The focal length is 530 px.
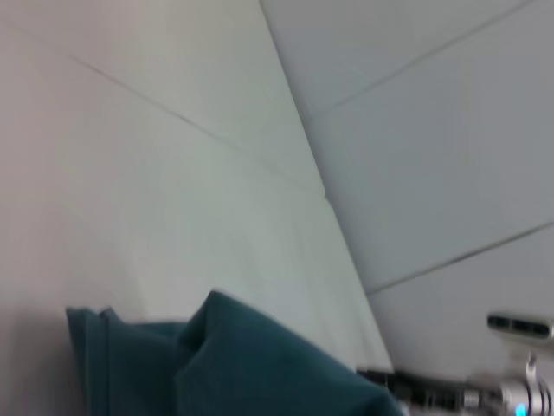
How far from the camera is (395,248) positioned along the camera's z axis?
3.184ft

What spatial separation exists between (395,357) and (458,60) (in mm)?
548

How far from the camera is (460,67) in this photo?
0.964m

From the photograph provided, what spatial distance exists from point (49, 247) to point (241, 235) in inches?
11.29

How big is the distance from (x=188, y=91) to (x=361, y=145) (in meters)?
0.458

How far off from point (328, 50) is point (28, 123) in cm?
80.6

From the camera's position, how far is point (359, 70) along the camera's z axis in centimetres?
105.7

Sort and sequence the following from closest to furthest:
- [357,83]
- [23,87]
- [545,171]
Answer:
[23,87] < [545,171] < [357,83]

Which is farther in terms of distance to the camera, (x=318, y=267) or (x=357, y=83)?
(x=357, y=83)

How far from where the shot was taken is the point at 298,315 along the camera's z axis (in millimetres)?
668

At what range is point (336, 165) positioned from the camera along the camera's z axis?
1051mm

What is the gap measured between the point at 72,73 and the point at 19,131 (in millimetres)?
109

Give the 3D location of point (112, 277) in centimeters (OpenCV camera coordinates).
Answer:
(-12.1, 5.0, 40.5)

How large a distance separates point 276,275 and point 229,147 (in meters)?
0.184

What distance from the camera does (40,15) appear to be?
0.470m

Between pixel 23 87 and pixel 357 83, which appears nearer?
pixel 23 87

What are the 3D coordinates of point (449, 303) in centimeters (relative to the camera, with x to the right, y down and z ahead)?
(30.6, 15.8, 91.3)

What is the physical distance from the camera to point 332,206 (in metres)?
1.041

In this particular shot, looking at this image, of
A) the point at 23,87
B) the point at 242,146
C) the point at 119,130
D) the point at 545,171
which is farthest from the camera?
the point at 545,171

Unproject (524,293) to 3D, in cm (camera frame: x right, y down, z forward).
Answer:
(41.0, 13.2, 86.4)

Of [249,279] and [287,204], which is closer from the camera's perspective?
[249,279]

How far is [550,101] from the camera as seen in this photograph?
0.886 meters

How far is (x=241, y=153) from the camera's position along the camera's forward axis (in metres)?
0.736
